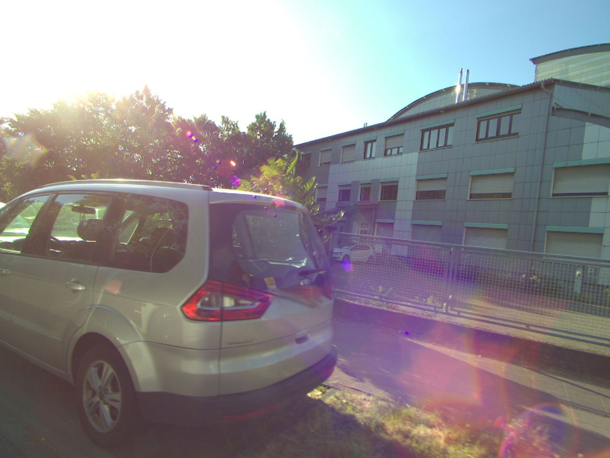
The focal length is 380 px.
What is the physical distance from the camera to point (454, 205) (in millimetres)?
24200

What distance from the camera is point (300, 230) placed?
10.8ft

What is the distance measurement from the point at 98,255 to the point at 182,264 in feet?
2.73

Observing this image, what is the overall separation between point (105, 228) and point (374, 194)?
94.3ft

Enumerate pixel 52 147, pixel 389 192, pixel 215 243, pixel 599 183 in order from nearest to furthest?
1. pixel 215 243
2. pixel 599 183
3. pixel 52 147
4. pixel 389 192

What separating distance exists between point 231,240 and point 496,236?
897 inches

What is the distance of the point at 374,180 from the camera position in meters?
30.5

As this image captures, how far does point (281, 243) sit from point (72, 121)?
104 ft

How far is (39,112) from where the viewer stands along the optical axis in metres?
29.4

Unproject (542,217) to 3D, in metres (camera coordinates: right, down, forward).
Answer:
(12.30, -0.55, 19.85)

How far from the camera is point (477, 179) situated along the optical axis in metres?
23.4

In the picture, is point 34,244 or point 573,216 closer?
point 34,244

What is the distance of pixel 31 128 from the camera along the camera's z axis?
27.0 m

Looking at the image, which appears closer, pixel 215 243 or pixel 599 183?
pixel 215 243

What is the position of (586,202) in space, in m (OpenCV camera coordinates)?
(13.37, -1.20, 18.32)

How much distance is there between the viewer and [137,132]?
3119 centimetres

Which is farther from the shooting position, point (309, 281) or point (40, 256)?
point (40, 256)

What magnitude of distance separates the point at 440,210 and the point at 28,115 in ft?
103

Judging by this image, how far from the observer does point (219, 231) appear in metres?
2.24

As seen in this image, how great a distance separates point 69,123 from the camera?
2793 centimetres

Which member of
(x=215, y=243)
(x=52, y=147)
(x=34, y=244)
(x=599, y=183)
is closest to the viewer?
(x=215, y=243)

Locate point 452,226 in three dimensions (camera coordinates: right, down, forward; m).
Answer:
(9.35, -0.13, 24.20)

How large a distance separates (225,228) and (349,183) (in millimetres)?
31194
